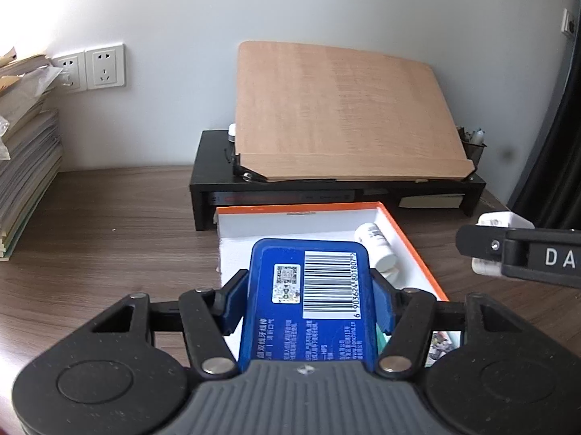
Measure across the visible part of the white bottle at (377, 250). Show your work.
True size ≈ 6.3 cm
Edges: (362, 224), (388, 270)
Size in pixels = √((388 - 362)² + (270 - 224)²) = 53 px
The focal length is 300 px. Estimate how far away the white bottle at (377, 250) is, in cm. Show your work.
Distance from the camera = focal length × true size / size in pixels = 300 × 6.3 / 53 = 35.7 cm
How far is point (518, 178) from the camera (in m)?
0.81
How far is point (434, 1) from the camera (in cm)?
46.6
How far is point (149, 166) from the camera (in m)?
0.54
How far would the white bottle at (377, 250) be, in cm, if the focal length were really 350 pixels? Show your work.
Distance from the camera = focal length × true size / size in pixels = 350 × 6.3 / 53 = 41.6 cm
